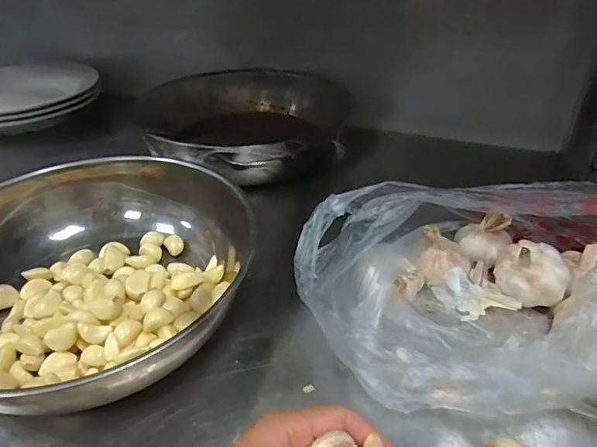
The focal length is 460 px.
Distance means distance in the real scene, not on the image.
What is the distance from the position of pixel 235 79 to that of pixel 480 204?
1.548ft

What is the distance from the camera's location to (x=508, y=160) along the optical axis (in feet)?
2.44

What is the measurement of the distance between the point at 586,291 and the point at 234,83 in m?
0.59

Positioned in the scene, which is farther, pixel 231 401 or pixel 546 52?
pixel 546 52

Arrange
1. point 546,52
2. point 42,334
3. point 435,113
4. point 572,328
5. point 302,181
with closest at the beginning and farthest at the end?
point 572,328
point 42,334
point 302,181
point 546,52
point 435,113

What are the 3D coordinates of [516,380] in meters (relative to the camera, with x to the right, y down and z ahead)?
(0.152, 0.110, 0.338)

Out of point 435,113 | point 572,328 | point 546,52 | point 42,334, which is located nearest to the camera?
point 572,328

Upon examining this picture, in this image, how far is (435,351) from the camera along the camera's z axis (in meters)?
0.37

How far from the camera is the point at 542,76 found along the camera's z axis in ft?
3.42

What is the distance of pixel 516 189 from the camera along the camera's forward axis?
442 millimetres

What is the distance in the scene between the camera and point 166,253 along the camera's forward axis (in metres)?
0.52

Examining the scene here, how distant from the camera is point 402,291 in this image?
440 mm

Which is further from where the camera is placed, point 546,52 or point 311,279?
point 546,52

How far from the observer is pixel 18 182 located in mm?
489

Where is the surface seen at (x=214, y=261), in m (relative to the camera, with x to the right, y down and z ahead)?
(-0.090, 0.040, 0.489)

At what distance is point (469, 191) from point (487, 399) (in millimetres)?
202

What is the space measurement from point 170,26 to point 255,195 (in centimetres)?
50.6

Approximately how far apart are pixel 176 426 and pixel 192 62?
844 mm

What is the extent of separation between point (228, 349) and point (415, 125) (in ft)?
2.97

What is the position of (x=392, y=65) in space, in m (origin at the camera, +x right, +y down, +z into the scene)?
(0.220, -0.373, 1.116)

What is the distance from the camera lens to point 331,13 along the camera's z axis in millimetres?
1058

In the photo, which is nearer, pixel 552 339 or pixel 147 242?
pixel 552 339

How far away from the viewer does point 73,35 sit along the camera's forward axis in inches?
51.16
